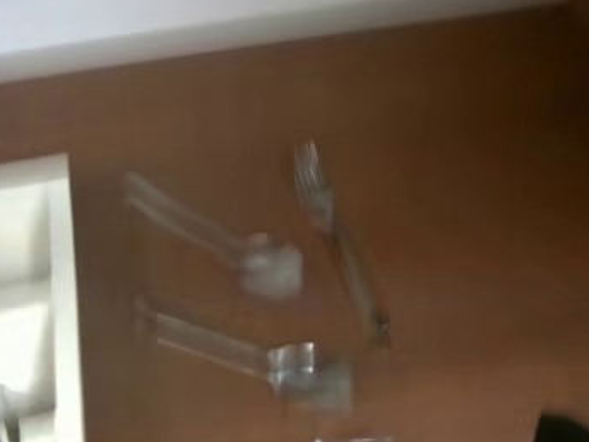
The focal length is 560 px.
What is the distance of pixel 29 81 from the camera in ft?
1.902

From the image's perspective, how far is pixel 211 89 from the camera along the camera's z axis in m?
0.589

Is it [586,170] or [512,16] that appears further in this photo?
[512,16]

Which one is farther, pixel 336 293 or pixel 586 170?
pixel 586 170

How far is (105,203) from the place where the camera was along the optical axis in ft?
1.678

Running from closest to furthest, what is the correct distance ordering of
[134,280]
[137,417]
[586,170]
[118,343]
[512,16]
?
[137,417] → [118,343] → [134,280] → [586,170] → [512,16]

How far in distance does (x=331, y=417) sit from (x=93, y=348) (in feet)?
0.651

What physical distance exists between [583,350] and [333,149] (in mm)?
283

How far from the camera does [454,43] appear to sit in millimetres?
648

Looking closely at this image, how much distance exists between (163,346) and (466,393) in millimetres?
246

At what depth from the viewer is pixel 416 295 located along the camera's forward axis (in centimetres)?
48.7

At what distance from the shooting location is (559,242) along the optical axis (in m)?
0.524

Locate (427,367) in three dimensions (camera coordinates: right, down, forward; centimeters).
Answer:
(10.7, 11.9, 45.6)

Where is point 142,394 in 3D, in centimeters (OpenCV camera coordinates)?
(-11.9, 13.6, 42.7)

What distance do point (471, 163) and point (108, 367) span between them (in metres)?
0.389

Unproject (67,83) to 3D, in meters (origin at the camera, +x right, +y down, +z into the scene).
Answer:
(-0.243, -0.147, 0.582)

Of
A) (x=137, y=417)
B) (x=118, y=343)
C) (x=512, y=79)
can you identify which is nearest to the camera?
(x=137, y=417)

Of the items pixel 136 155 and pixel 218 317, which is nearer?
pixel 218 317

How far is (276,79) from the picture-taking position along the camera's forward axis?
1.980ft

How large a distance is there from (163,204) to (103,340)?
0.448 feet

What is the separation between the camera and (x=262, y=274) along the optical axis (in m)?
0.486

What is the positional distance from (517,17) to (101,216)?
53.1 cm

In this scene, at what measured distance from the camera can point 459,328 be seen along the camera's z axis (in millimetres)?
475
